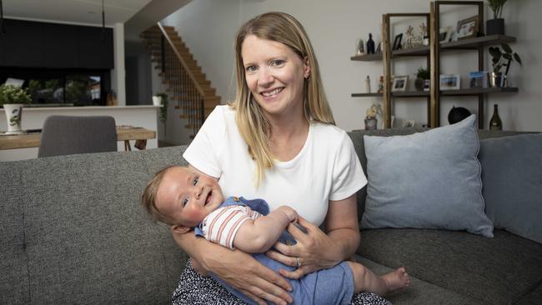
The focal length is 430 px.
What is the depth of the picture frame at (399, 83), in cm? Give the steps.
Opposite edges: (391, 81), (407, 81)
Physical size: about 19.3 cm
Size in the image = 407 - 391 = 16 px
Distance from the camera = focal length * physical size / size in the image = 430 * 19.3 / 16 = 518.7 cm
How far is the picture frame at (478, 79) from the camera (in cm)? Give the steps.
Opposite edges: (469, 79), (488, 79)
Physical size: about 18.4 cm
Size in the image = 488 - 469 = 19 px
Distance from the camera = focal length * physical size / size in the image = 430 * 18.4 / 19 = 416.4 cm
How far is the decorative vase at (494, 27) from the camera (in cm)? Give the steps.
Opposite edges: (485, 26), (504, 26)
Physical size: about 17.6 cm
Size in the image = 504 - 485 = 19 px
Distance from the camera = focal length * physical size / size in the image = 430 * 17.6 / 19 = 398.3 cm
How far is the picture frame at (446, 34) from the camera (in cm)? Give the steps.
Opposite edges: (446, 26), (446, 42)
Physical size: about 16.2 cm
Size in the image = 42 - 26 = 16 px
Distance from the camera = focal length * physical size / size in the image = 430 * 16.2 / 16 = 435.4 cm
